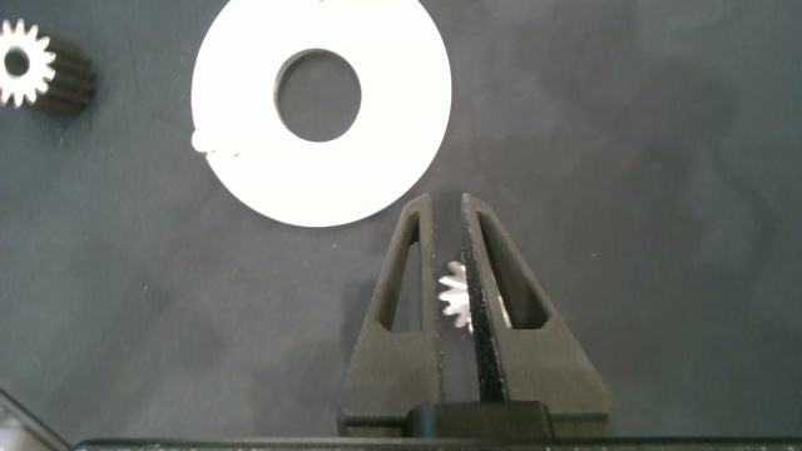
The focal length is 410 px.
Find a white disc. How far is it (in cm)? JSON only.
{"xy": [401, 137], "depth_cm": 21.2}
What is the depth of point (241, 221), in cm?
22.9
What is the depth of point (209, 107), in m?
0.222
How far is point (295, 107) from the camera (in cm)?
22.3
